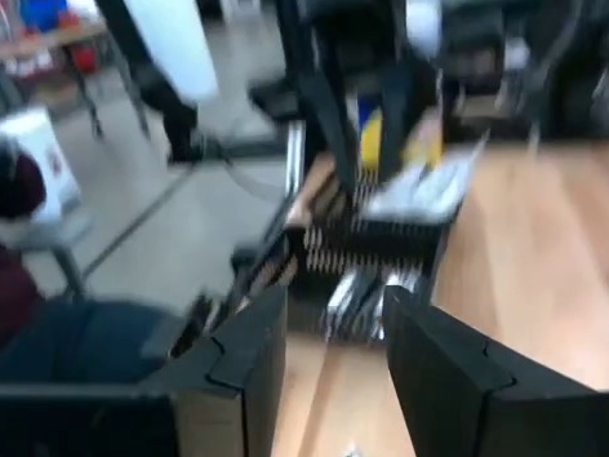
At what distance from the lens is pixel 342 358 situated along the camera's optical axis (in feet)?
1.101

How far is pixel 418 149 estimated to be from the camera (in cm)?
49.7

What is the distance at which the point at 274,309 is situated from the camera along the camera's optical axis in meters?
0.089

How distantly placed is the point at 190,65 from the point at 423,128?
4.242 metres

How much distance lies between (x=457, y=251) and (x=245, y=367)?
0.395 meters

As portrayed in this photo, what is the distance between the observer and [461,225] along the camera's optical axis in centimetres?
45.8

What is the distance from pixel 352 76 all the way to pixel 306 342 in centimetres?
21.5

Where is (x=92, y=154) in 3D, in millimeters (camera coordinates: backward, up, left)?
(-3686, 663, 1899)

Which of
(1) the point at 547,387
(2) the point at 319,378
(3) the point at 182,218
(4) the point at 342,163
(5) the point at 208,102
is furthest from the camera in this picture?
(5) the point at 208,102

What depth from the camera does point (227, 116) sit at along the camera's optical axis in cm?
379.6

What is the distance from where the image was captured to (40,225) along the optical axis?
2.763 ft

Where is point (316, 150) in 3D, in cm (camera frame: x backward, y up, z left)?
(-66.1, 12.3, -1.9)

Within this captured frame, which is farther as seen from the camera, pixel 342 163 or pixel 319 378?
pixel 319 378

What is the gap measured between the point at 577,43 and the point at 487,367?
1.899 ft

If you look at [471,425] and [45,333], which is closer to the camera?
[471,425]

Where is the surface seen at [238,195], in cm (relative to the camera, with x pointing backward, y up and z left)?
(-251.6, 19.8, 40.2)

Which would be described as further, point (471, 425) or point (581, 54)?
point (581, 54)

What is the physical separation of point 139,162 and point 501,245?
10.784 feet

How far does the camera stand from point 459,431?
0.067 meters

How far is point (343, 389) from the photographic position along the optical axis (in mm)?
311

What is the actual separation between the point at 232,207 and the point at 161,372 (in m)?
2.375

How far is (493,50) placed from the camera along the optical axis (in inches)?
10.52

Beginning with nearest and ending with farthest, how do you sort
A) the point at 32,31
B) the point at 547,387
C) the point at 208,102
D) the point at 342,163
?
the point at 547,387, the point at 342,163, the point at 32,31, the point at 208,102
